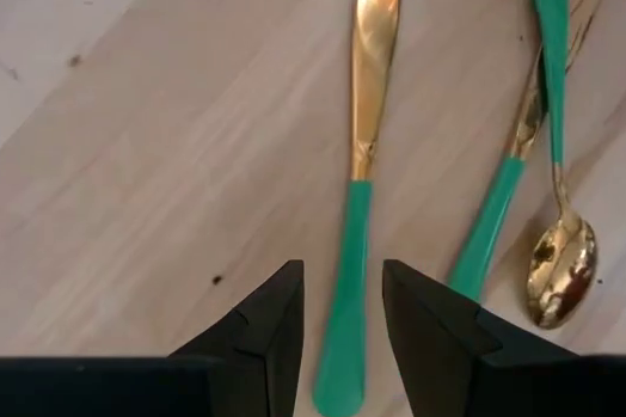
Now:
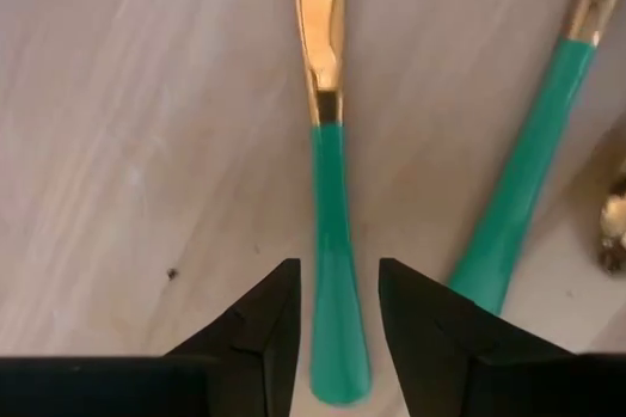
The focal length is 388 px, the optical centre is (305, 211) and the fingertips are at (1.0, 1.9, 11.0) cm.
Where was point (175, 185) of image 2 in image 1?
[240, 207]
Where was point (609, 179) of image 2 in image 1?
[531, 255]
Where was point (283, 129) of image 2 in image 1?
[328, 180]
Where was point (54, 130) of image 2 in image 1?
[158, 150]
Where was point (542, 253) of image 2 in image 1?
[490, 303]
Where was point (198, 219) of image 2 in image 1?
[251, 236]
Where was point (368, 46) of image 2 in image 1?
[390, 140]
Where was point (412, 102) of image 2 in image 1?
[412, 183]
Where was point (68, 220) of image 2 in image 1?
[144, 220]
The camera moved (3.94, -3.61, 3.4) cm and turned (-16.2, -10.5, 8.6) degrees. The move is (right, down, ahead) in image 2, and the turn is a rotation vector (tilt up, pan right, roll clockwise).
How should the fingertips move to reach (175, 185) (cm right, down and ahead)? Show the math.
In image 1: (240, 207)
Lens distortion: small
Without the rotation = (240, 207) rotated by (16.2, 10.5, -8.6) degrees = (302, 100)
Shift in x = 302 - 175 = 127 px
Pixels from centre = 302 - 305 = -3 px
Depth = (focal length * move right - pixels from centre * move ahead) / shift = (388 * 3.94 - (-3) * 3.4) / 127 = (1528.72 - (-10.2)) / 127 = 1538.92 / 127 = 12.1 cm
Right of the camera = (x - centre x) * depth / focal length = (175 - 305) * 12.1 / 388 = -4.1 cm
Down from the camera = (y - centre y) * depth / focal length = (185 - 211) * 12.1 / 388 = -0.8 cm
From the fingertips = (right, down, depth) - fingertips = (-4.1, -0.8, 12.1) - (1.0, 1.9, 11.0) = (-5.1, -2.7, 1.1) cm
Would closing now pinch that exact spot? no
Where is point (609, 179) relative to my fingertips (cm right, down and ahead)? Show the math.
In image 1: (531, 255)
Lens distortion: small
Without the rotation = (531, 255) rotated by (16.2, 10.5, -8.6) degrees = (642, 97)
Shift in y = 97 - 179 = -82 px
Pixels from centre = 97 - 211 = -114 px
Depth = (focal length * move down - pixels from centre * move ahead) / shift = (388 * (-3.61) - (-114) * 3.4) / (-82) = (-1400.68 - (-387.6)) / (-82) = -1013.08 / (-82) = 12.4 cm
Right of the camera ≈ 9.9 cm
Down from the camera ≈ -1.0 cm
From the fingertips = (right, down, depth) - fingertips = (9.9, -1.0, 12.4) - (1.0, 1.9, 11.0) = (8.9, -2.9, 1.4) cm
Would closing now pinch that exact spot? no
